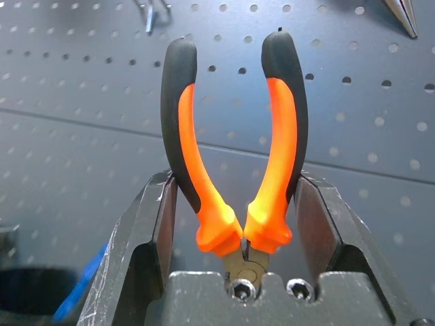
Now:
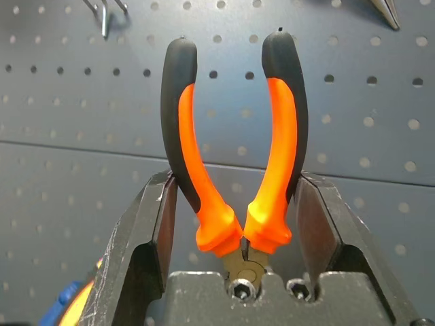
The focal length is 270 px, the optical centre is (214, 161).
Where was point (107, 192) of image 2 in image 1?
[141, 168]
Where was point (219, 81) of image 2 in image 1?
[246, 77]
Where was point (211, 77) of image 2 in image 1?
[240, 72]
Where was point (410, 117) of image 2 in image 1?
[419, 120]
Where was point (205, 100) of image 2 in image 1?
[233, 93]
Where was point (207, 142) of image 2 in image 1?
[232, 131]
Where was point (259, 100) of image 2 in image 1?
hidden
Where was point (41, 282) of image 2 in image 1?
[81, 241]
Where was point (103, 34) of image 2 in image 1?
[148, 31]
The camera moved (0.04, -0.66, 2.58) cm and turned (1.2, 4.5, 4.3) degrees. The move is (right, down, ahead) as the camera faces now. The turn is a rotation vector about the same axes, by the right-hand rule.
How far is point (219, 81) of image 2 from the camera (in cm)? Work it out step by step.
In image 1: (246, 77)
Lens distortion: small
With the camera's turn undone = (246, 77) rotated by (-1.2, -4.5, -4.3) degrees = (218, 82)
Disparity in x = 218 - 219 = -1 px, too small to triangulate
Estimated depth ≈ 18.5 cm
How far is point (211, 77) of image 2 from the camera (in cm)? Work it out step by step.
In image 1: (240, 72)
Lens distortion: small
With the camera's turn undone = (240, 72) rotated by (-1.2, -4.5, -4.3) degrees = (212, 78)
Disparity in x = 212 - 211 = 1 px, too small to triangulate
Estimated depth ≈ 18.7 cm
